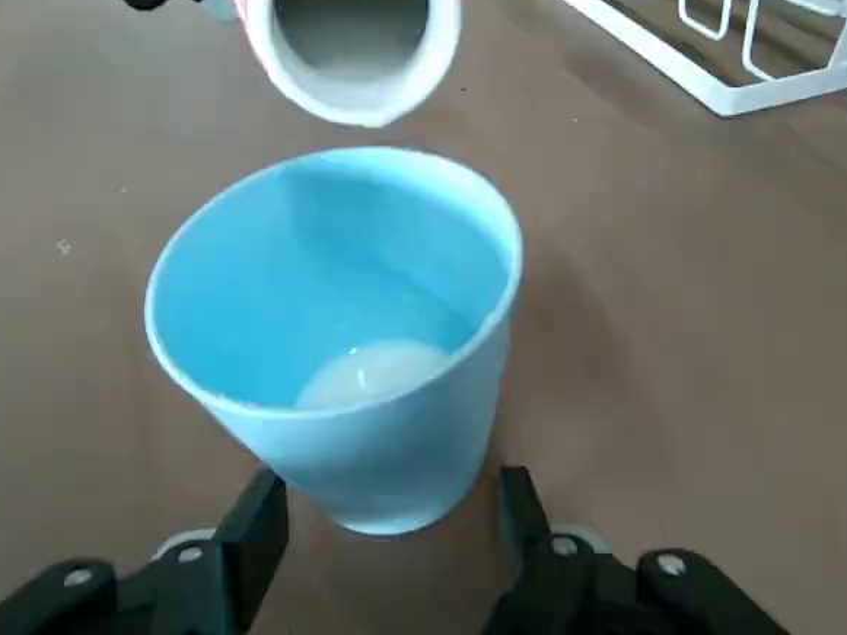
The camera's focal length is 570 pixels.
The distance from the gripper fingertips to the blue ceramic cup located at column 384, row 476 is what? That's about 4.6 cm.
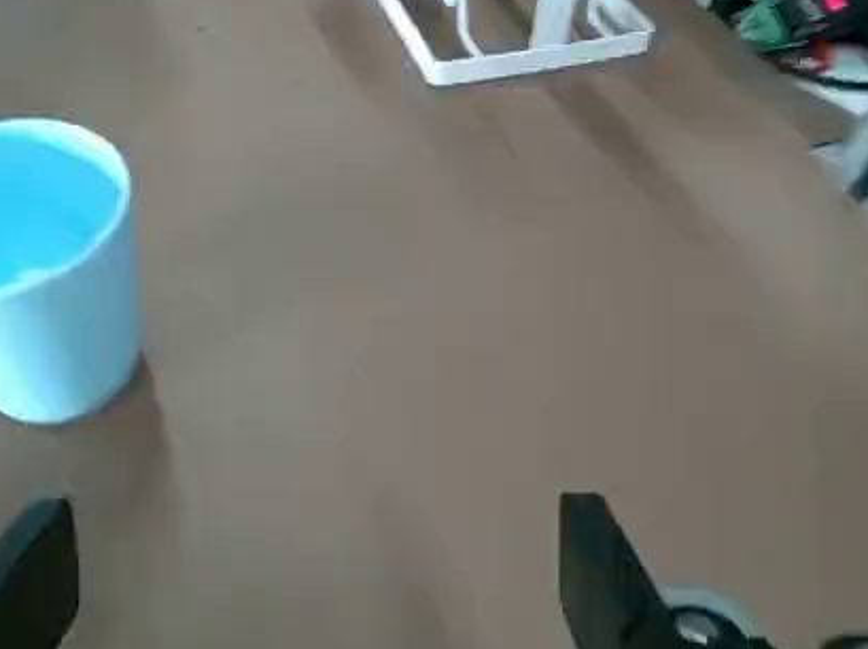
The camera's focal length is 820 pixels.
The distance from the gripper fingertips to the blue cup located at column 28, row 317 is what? That's about 12.7 cm.
